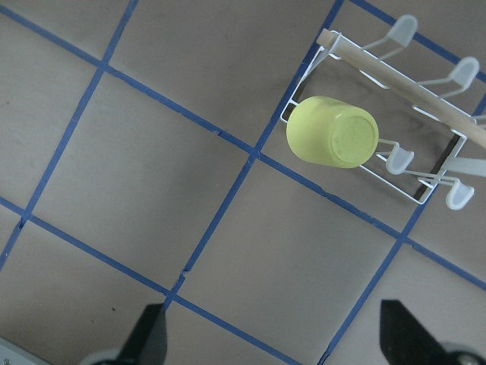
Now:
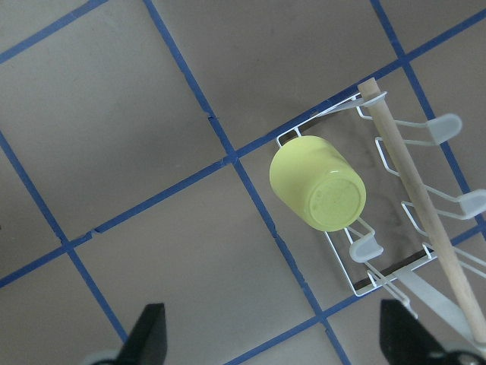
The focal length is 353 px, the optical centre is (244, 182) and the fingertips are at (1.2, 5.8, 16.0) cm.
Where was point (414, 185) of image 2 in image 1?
[406, 88]
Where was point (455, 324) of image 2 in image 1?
out of view
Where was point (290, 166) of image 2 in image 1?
[303, 132]
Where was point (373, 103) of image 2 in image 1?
[336, 46]
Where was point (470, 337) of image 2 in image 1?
out of view
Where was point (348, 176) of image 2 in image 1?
[351, 112]
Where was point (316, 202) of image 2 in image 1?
[338, 148]
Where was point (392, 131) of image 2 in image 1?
[363, 57]
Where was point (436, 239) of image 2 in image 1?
[449, 119]
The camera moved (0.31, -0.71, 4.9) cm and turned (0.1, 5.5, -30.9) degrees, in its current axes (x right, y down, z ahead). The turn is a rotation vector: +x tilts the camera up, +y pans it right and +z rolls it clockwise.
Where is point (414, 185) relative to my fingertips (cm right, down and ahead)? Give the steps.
Same point in image 1: (406, 88)
Lens distortion: small
With the camera's turn undone = (406, 88) rotated by (-0.1, -5.5, 30.9) degrees = (392, 176)
Parallax in x = 392 − 414 = -22 px
Pixels from centre = 392 − 244 = 148 px
Depth = (focal length × move right − pixels from centre × move ahead) / parallax = (353 × 0.31 − 148 × 4.9) / (-22) = (109.43 − 725.2) / (-22) = -615.77 / (-22) = 28.0 cm
Right of the camera = (x − centre x) × depth / focal length = (414 − 244) × 28.0 / 353 = 13.5 cm
Down from the camera = (y − centre y) × depth / focal length = (185 − 182) × 28.0 / 353 = 0.2 cm
From the fingertips = (right, down, depth) − fingertips = (13.5, 0.2, 28.0) − (1.2, 5.8, 16.0) = (12.3, -5.6, 12.0) cm
Between the fingers? no
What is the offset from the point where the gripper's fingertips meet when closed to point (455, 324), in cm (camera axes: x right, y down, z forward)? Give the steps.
Same point in image 1: out of view, so can't triangulate
Estimated depth ≈ 32.5 cm
Right of the camera = (x − centre x) × depth / focal length = (455 − 244) × 32.5 / 353 = 19.4 cm
Down from the camera = (y − centre y) × depth / focal length = (324 − 182) × 32.5 / 353 = 13.1 cm
From the fingertips = (right, down, depth) − fingertips = (19.4, 13.1, 32.5) − (1.2, 5.8, 16.0) = (18.2, 7.3, 16.5) cm
Between the fingers? no
